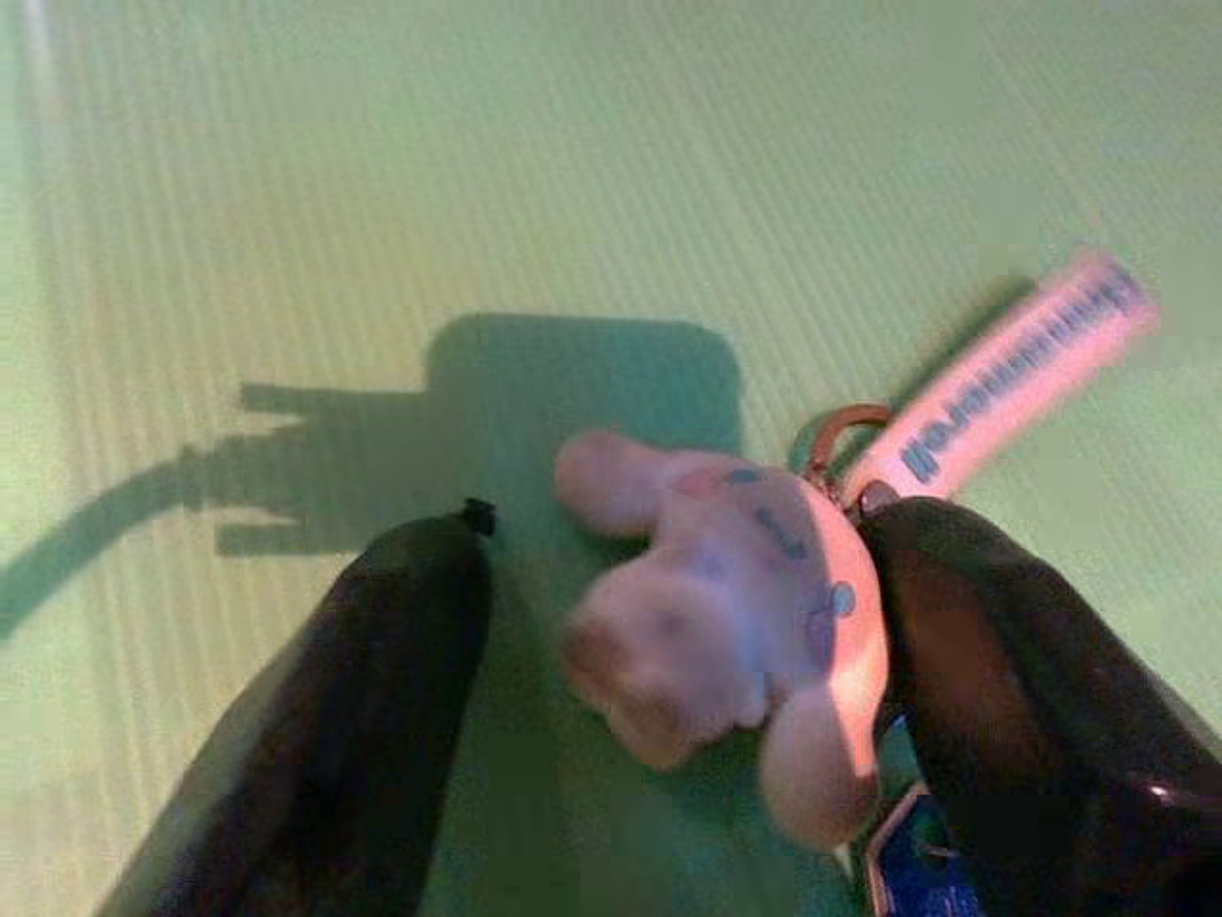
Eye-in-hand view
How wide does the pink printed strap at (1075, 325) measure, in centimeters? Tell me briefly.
To fit around the pink printed strap at (1075, 325), the fingers should spread 1.5 centimeters.

